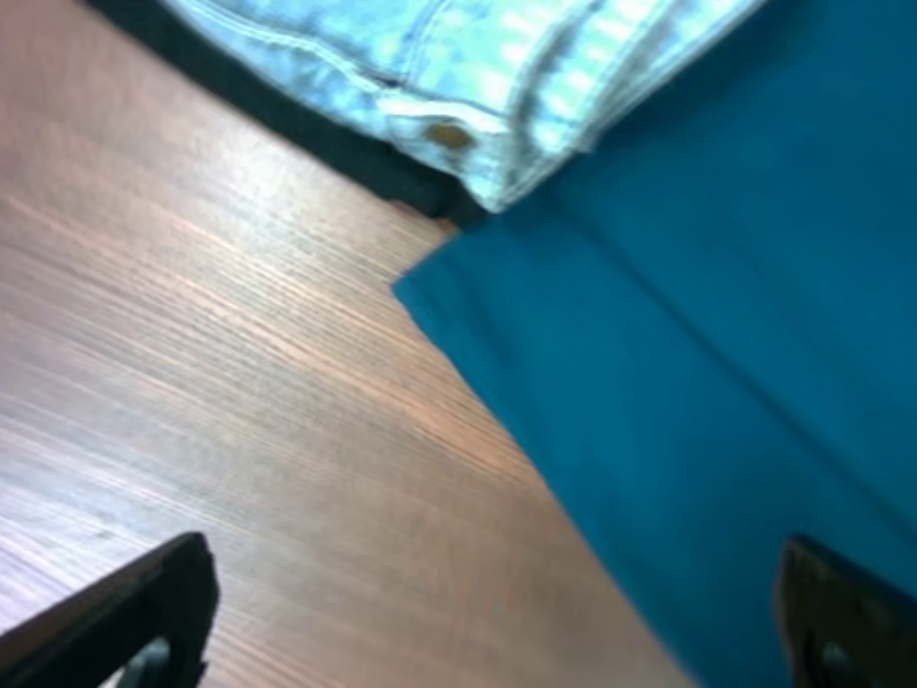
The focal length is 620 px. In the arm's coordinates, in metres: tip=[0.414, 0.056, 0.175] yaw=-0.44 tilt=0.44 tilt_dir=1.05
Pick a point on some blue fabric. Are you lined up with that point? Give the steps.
Blue fabric: at (772, 325)
Going straight down, the gripper lands at: (480, 412)
Error right in the picture ≈ 0.133 m
Error up in the picture ≈ 0.041 m
Picture right, in the arm's axes = (cos(yaw), sin(yaw)) = (cos(-0.44), sin(-0.44)) = (0.905, -0.426)
Picture up, in the arm's axes = (-sin(yaw), cos(yaw)) = (0.426, 0.905)
Move = error right × picture right + error up × picture up = 0.133 × (0.905, -0.426) + 0.041 × (0.426, 0.905) = (0.138, -0.020) m
New position = tip + move = (0.414, 0.056) + (0.138, -0.020) = (0.552, 0.036) m
Length of the move = √(0.138² + (-0.020)²) = 0.139 m
Lined up (within 0.02 m)? 0.139 ≥ 0.02, so no
